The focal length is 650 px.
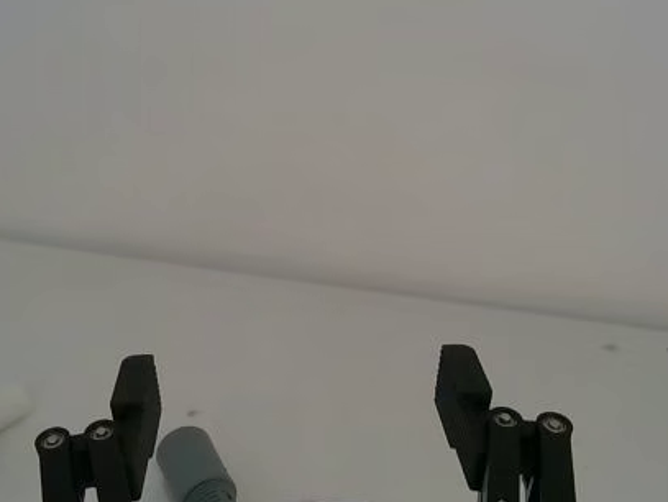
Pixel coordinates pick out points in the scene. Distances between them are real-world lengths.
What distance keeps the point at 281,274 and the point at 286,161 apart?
88mm

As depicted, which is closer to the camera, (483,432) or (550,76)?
(483,432)

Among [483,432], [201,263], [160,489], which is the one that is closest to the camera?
[483,432]

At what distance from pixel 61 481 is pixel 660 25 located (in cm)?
37.1

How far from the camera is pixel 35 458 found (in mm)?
295

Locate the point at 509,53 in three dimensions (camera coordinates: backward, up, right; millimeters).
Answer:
(-382, 111, 98)

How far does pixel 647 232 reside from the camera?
0.417m

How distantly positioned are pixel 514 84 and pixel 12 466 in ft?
1.114

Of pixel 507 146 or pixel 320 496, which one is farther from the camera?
pixel 507 146

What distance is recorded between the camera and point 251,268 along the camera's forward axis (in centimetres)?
47.6

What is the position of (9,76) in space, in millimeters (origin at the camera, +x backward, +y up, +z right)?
(-428, 120, -222)

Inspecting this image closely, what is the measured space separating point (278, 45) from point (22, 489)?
0.935ft

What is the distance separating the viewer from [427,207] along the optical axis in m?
0.433

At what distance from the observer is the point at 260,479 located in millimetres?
300

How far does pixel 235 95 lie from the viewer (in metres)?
0.417

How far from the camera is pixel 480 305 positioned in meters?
0.458

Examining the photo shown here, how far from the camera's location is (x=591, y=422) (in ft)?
1.191

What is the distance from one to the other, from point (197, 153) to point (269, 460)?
221mm

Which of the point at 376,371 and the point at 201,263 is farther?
the point at 201,263

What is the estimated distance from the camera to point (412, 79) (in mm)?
396

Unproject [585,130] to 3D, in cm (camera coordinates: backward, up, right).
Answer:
(-39.4, 7.0, 14.5)

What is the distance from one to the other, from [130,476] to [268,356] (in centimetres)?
25.0

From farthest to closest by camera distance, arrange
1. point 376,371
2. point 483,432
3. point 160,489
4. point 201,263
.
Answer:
point 201,263 → point 376,371 → point 160,489 → point 483,432
